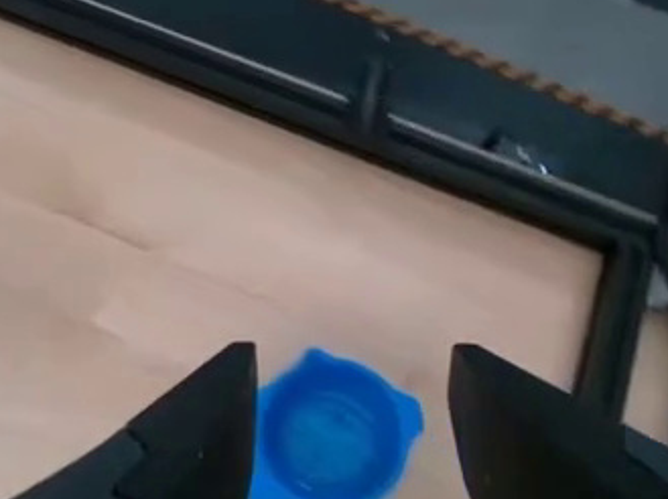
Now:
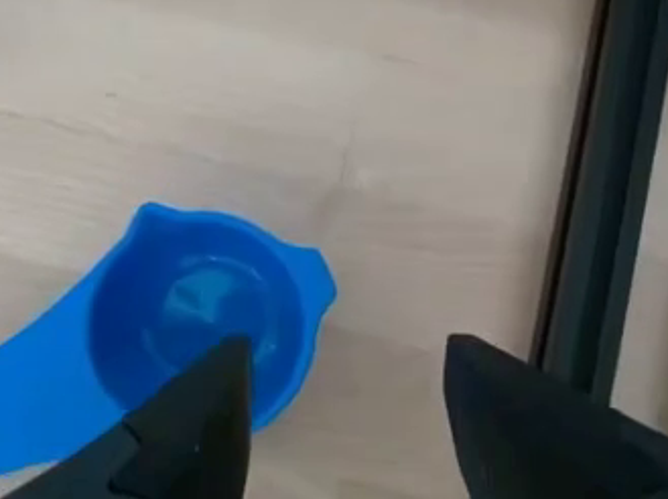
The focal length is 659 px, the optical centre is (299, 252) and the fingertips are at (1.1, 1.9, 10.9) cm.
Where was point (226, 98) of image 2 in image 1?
[355, 297]
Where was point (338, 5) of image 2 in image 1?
[431, 252]
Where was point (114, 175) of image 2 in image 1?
[278, 333]
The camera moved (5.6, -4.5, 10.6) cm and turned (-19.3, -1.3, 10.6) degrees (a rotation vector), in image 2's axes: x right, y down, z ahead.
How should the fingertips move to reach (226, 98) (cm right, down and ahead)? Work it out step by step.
Same point in image 1: (355, 297)
Lens distortion: small
With the camera's turn undone = (355, 297) rotated by (19.3, 1.3, -10.6) degrees = (359, 58)
Parallax in x = 359 - 226 = 133 px
Pixels from centre = 359 - 299 = 60 px
Depth = (focal length * move right - pixels from centre * move ahead) / parallax = (659 * 5.6 - 60 * 10.6) / 133 = (3690.4 - 636) / 133 = 3054.4 / 133 = 23.0 cm
Right of the camera = (x - centre x) * depth / focal length = (226 - 299) * 23.0 / 659 = -2.5 cm
Down from the camera = (y - centre y) * depth / focal length = (98 - 252) * 23.0 / 659 = -5.4 cm
Offset = (right, down, depth) - fingertips = (-2.5, -5.4, 23.0) - (1.1, 1.9, 10.9) = (-3.6, -7.3, 12.1) cm
Between the fingers? no
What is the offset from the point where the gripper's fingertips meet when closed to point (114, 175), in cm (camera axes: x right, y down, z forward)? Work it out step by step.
Same point in image 1: (278, 333)
Lens distortion: small
With the camera's turn undone = (278, 333) rotated by (19.3, 1.3, -10.6) degrees = (287, 111)
Parallax in x = 287 - 114 = 173 px
Pixels from centre = 287 - 299 = -12 px
Depth = (focal length * move right - pixels from centre * move ahead) / parallax = (659 * 5.6 - (-12) * 10.6) / 173 = (3690.4 - (-127.2)) / 173 = 3817.6 / 173 = 22.1 cm
Right of the camera = (x - centre x) * depth / focal length = (114 - 299) * 22.1 / 659 = -6.2 cm
Down from the camera = (y - centre y) * depth / focal length = (175 - 252) * 22.1 / 659 = -2.6 cm
Offset = (right, down, depth) - fingertips = (-6.2, -2.6, 22.1) - (1.1, 1.9, 10.9) = (-7.3, -4.5, 11.2) cm
Between the fingers? no
